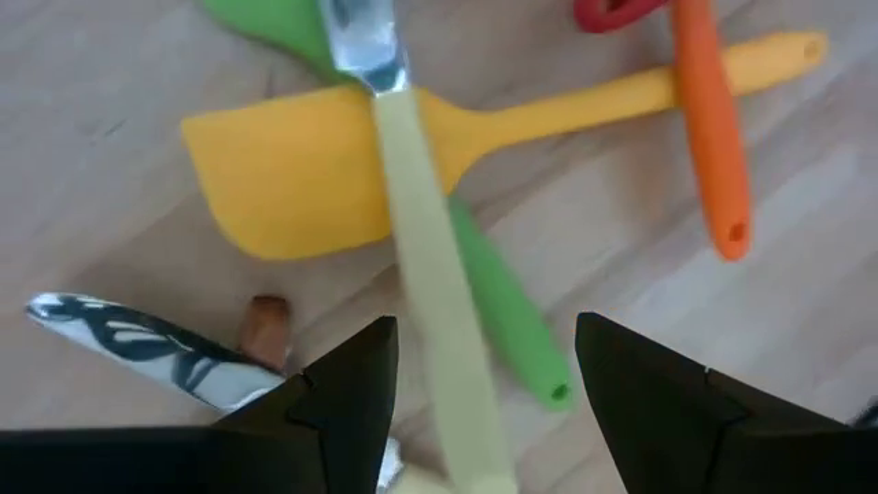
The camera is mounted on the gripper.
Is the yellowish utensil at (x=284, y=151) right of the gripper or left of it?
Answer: Left
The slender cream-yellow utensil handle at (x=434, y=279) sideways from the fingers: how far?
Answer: Left: 1.2 cm
